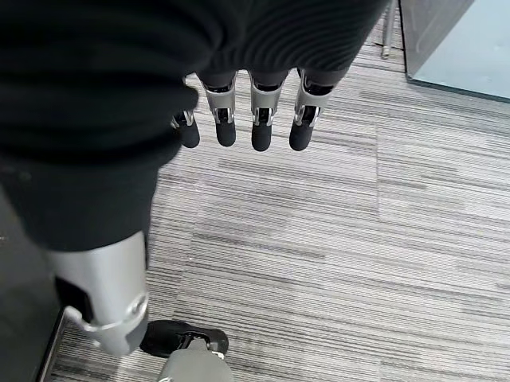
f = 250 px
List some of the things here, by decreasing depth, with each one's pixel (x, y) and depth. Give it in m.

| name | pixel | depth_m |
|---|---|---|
| metal leg | [388, 30] | 0.827 |
| grey metal cabinet | [461, 44] | 0.631 |

